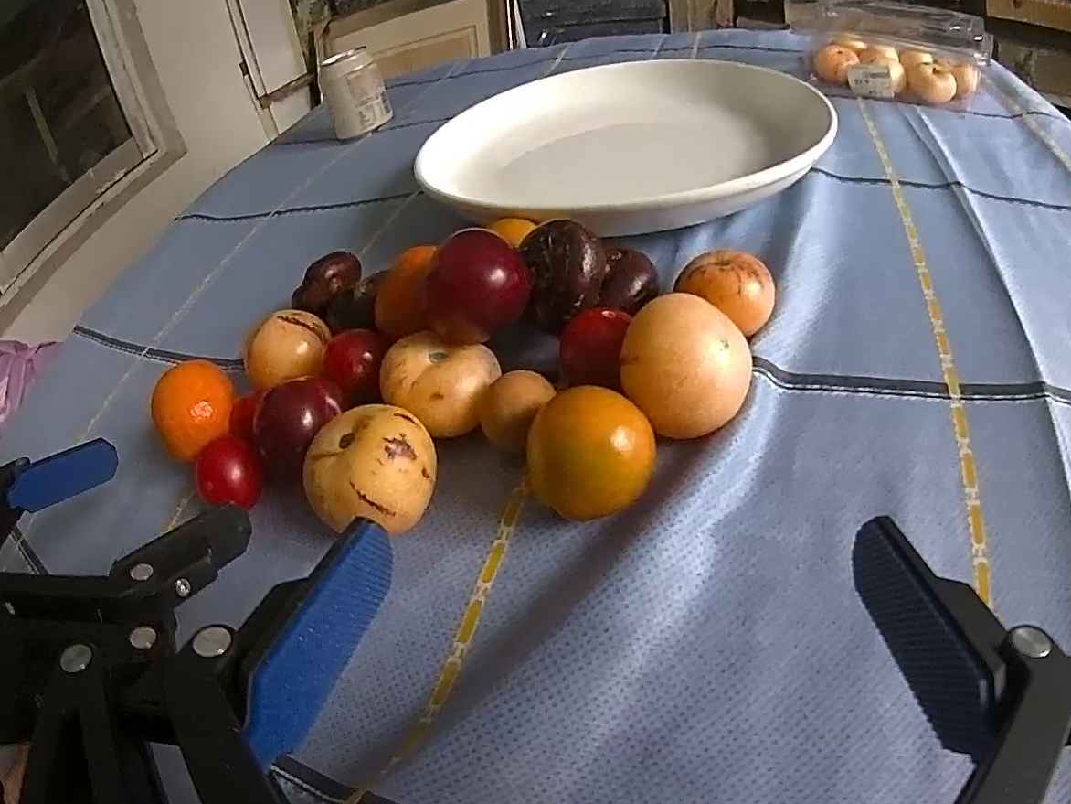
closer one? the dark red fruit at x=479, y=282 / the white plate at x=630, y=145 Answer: The dark red fruit, it seems.
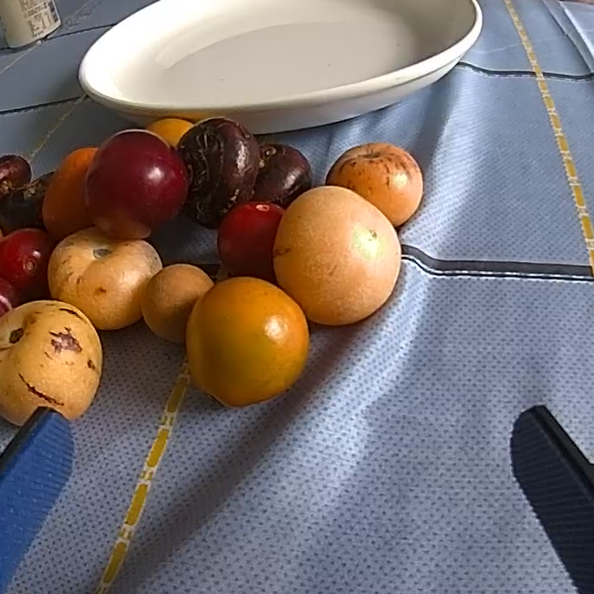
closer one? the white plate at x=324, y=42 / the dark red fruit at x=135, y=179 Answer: The dark red fruit, it seems.
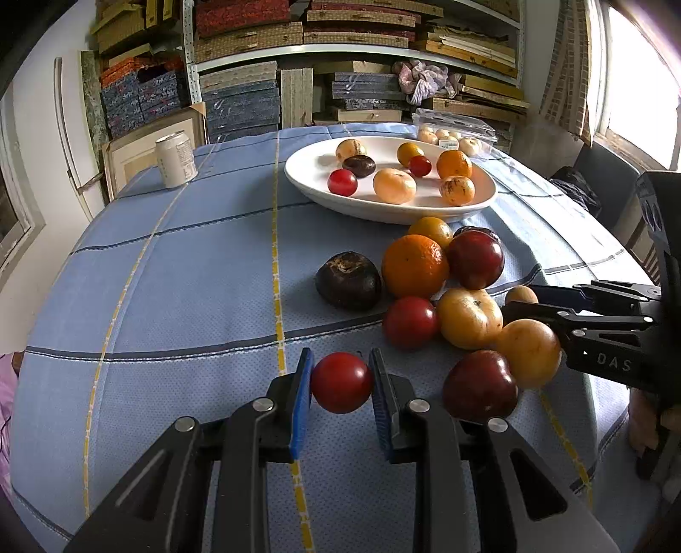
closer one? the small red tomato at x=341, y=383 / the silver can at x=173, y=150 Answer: The small red tomato, it seems.
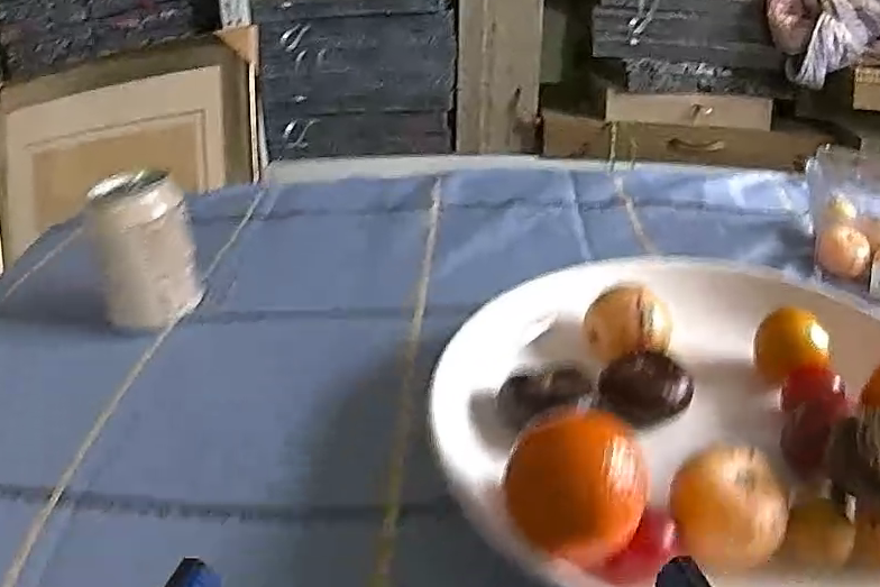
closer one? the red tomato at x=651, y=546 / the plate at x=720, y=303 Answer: The red tomato, it seems.
